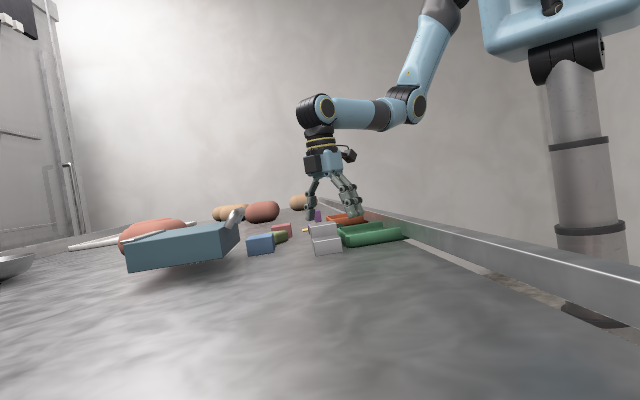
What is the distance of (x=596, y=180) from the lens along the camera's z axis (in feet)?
3.02

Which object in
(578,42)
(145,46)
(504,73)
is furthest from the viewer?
(504,73)

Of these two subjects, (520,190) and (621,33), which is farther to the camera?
(520,190)

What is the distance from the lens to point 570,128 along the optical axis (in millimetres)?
941

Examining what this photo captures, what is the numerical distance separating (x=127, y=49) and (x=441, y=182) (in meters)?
2.76

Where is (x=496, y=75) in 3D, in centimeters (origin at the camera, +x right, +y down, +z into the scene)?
(149.2, -105.3, 347.5)

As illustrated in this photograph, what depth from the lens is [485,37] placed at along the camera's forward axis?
3.240 feet

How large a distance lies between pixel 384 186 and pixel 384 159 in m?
0.23

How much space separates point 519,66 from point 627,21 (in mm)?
2902

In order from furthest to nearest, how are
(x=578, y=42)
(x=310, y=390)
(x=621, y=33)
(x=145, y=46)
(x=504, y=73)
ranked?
(x=504, y=73) > (x=145, y=46) > (x=621, y=33) > (x=578, y=42) > (x=310, y=390)

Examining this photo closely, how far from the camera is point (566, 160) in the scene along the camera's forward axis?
3.108 feet

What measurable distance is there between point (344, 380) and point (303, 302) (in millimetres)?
191

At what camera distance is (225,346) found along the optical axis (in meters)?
0.35

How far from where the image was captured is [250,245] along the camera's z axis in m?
0.84

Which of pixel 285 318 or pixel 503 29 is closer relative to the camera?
pixel 285 318

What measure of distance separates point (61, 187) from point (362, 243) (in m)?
2.47

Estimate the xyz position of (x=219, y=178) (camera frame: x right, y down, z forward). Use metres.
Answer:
(-0.815, -0.174, 3.333)

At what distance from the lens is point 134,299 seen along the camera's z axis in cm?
59.5

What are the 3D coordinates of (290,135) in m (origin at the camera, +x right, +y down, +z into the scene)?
(-0.242, -0.528, 3.365)

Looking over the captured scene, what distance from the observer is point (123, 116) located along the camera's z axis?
3.27 metres

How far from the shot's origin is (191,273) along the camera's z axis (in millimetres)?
746

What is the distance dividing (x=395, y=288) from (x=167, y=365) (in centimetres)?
23.6

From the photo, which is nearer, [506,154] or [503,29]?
[503,29]
